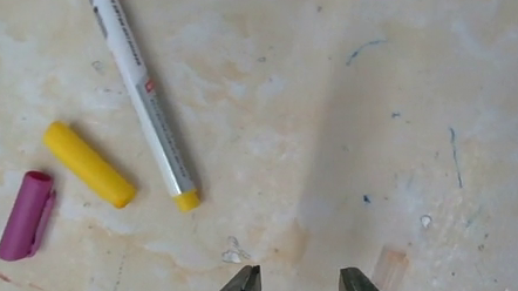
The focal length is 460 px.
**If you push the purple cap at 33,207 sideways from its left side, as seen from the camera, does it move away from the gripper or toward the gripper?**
Toward the gripper

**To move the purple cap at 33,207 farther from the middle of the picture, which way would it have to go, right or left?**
Left

